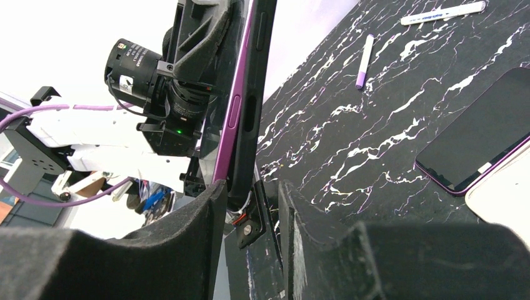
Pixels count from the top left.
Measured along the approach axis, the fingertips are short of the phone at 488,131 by 11.1 cm.
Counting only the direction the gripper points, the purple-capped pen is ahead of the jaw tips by 34.1 cm.
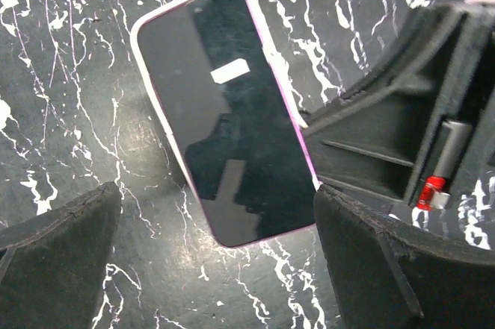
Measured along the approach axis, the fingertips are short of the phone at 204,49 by 8.0 cm.
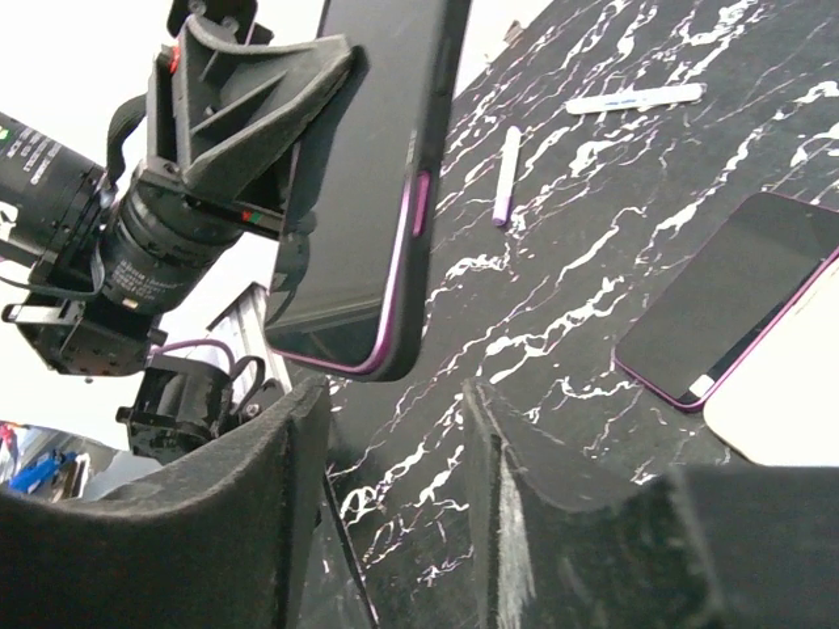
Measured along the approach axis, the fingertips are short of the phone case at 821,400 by 6.8 cm.
